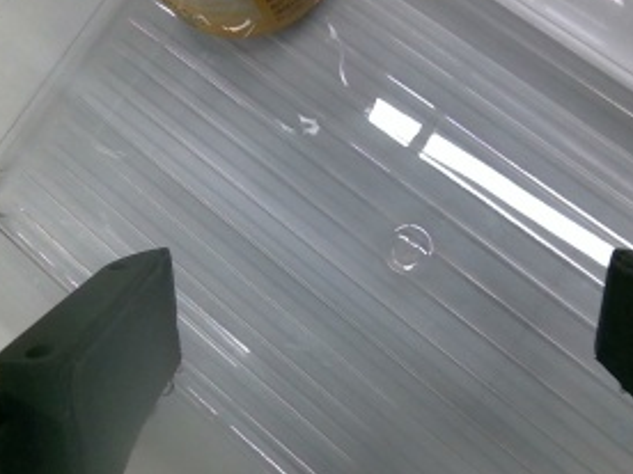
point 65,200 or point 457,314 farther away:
point 65,200
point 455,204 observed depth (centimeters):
14.4
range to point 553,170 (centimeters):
13.9
